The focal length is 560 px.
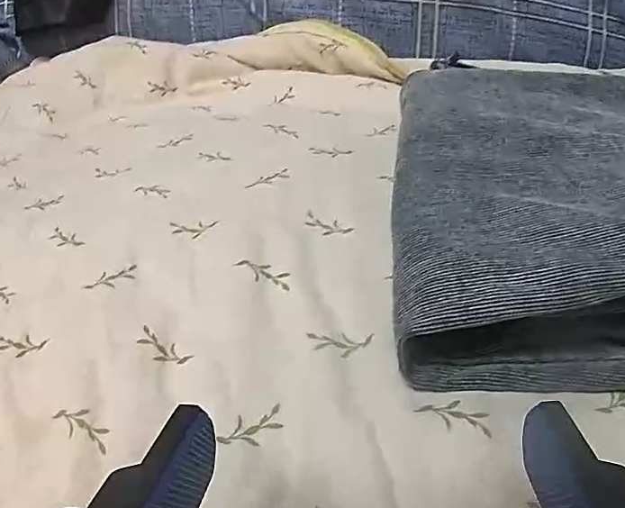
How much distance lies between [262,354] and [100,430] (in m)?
0.071

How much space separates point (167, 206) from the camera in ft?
0.989

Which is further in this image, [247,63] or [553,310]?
[247,63]

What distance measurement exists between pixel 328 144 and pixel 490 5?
226mm

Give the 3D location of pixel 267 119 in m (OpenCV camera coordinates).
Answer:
(-0.034, -0.098, 0.399)

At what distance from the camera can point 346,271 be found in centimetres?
25.4

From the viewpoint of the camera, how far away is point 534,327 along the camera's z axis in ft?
0.619

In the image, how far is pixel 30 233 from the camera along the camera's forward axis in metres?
0.292

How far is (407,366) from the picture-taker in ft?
0.634

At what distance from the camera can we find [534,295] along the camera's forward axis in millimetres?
172

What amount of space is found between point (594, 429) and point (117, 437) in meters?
0.176

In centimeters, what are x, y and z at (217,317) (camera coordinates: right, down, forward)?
(-4.0, 2.7, 23.2)

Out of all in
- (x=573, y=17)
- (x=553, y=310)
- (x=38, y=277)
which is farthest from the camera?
(x=573, y=17)

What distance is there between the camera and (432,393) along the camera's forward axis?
0.196 meters

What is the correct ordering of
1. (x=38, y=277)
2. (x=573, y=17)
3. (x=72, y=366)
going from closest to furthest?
(x=72, y=366)
(x=38, y=277)
(x=573, y=17)

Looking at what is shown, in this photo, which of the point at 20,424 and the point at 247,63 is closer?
the point at 20,424

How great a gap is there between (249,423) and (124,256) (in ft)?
0.390

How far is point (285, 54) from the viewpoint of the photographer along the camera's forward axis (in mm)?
457

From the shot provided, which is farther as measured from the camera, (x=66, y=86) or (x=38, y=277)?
(x=66, y=86)

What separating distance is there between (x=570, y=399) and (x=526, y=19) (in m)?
0.378

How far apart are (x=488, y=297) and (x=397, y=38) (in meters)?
0.360

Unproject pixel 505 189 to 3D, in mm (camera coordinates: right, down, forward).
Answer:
(76, -26, 210)

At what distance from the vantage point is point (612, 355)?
0.187m
